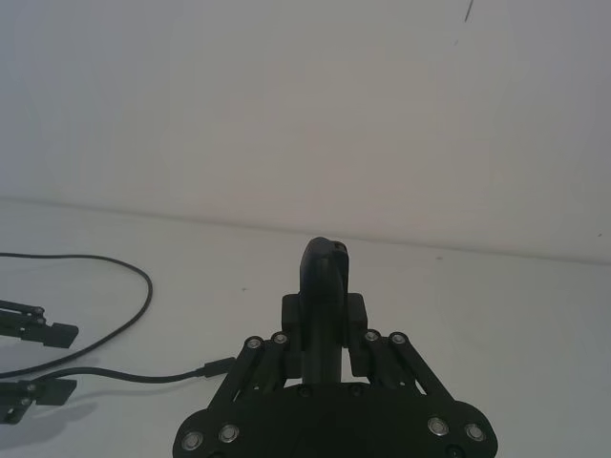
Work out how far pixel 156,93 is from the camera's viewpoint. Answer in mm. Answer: 524 mm
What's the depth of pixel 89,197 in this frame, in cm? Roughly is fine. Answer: 63 cm
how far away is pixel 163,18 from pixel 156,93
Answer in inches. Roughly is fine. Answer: 4 in
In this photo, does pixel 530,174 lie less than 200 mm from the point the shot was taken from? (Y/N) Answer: N
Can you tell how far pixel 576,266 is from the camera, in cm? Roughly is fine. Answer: 46 cm
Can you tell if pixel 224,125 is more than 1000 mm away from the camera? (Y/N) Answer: N
